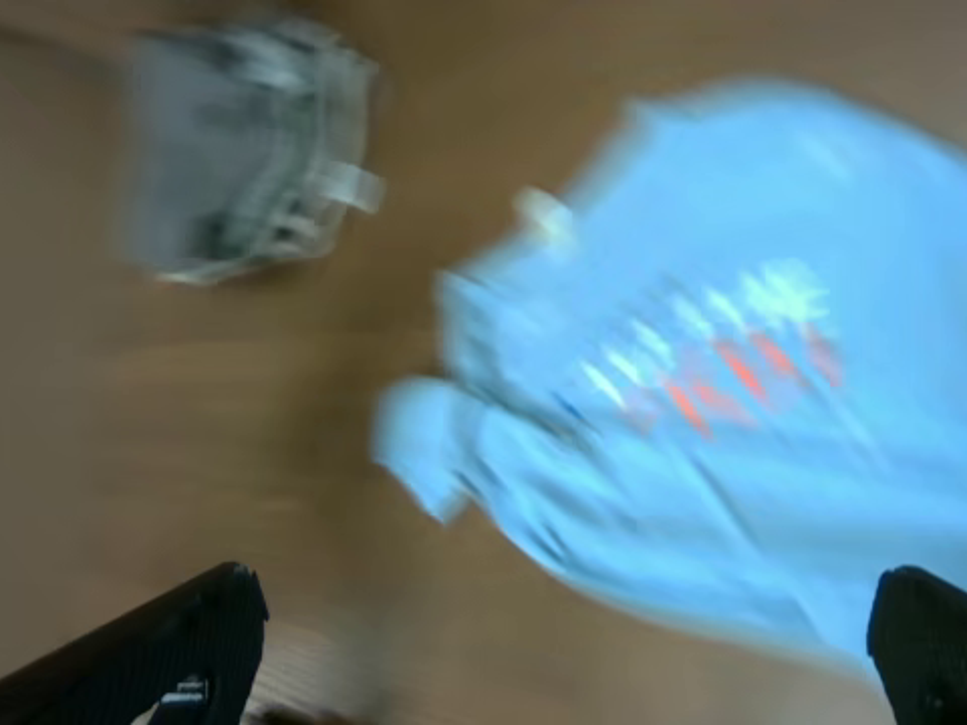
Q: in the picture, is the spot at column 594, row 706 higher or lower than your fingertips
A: lower
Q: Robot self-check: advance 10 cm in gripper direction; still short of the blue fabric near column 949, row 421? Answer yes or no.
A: yes
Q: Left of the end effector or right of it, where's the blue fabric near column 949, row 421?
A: right
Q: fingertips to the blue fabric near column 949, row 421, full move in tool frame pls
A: right: 21.7 cm; down: 11.4 cm; forward: 25.2 cm
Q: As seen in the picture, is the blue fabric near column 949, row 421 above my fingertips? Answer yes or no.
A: yes
